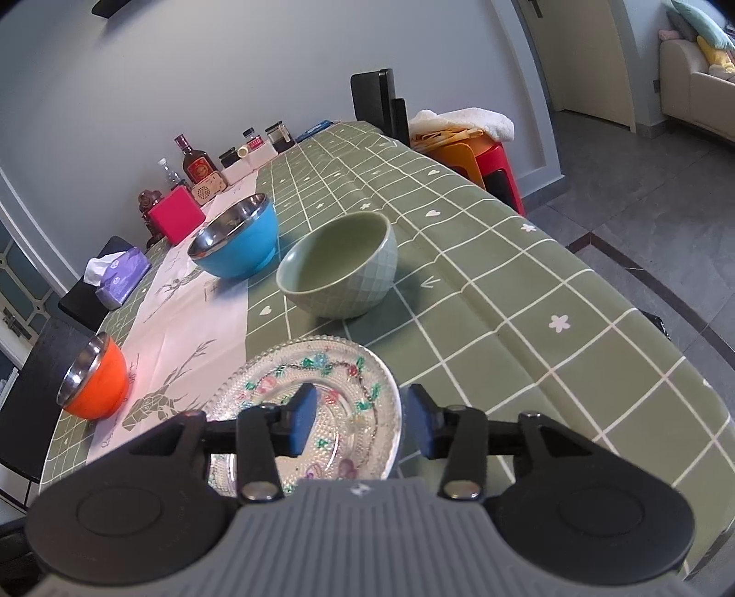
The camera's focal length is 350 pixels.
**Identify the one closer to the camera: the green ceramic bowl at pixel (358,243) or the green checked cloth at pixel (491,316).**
The green checked cloth is nearer.

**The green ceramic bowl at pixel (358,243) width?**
That'd be about 8.8 centimetres.

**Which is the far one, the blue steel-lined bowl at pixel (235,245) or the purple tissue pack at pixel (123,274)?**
That's the purple tissue pack.

